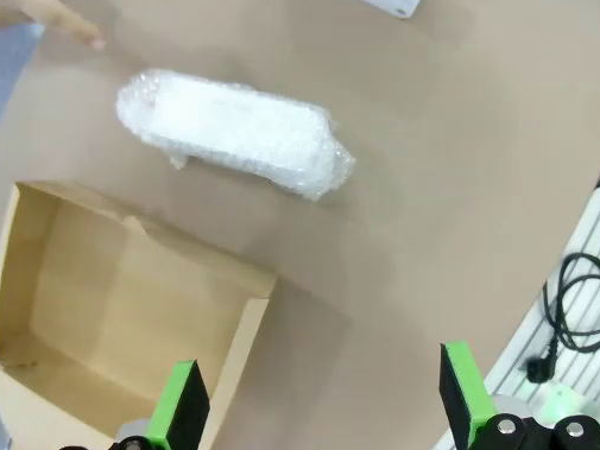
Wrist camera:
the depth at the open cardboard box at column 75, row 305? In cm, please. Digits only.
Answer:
41.0
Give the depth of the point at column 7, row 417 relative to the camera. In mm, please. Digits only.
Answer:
371
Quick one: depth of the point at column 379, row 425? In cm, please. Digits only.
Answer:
40.5
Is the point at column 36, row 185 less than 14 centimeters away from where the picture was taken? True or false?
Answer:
false
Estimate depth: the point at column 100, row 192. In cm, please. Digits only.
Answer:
40.1
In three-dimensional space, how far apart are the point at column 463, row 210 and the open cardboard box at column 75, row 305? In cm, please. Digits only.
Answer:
40.3
